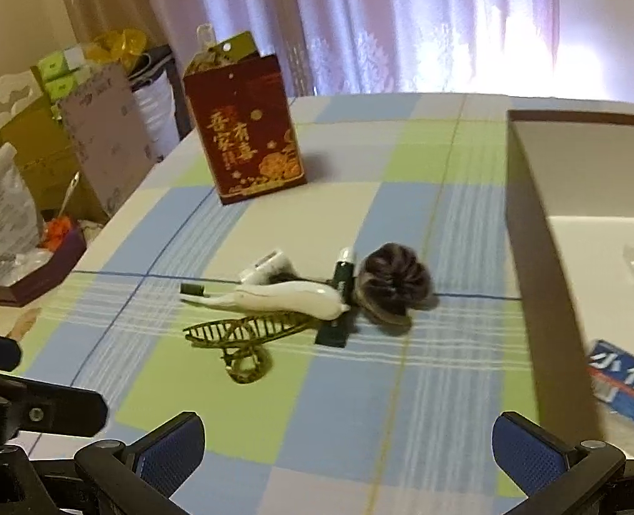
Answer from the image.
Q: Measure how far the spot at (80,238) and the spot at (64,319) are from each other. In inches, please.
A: Best guess: 29.2 inches.
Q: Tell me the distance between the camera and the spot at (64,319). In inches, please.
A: Roughly 18.3 inches.
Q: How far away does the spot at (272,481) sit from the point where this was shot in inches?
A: Roughly 11.2 inches.
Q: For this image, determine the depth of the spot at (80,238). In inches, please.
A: Approximately 44.0 inches.
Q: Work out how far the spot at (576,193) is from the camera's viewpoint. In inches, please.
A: 16.1 inches, roughly.
